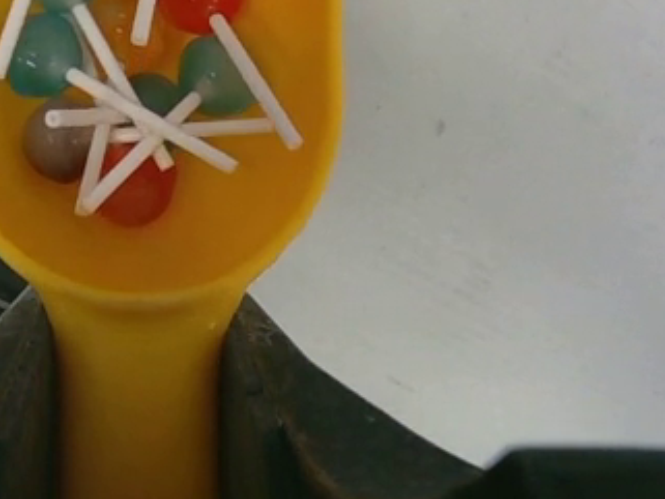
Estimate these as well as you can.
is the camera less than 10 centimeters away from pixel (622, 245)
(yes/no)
no
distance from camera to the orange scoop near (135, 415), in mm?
118 millimeters.
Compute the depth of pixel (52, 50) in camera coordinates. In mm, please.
I'd estimate 127 millimeters.
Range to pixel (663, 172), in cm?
Around 28.8 centimeters.
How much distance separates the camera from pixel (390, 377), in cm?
I'd estimate 30.6 centimeters.
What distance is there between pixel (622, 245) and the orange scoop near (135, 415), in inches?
approx 8.4 inches
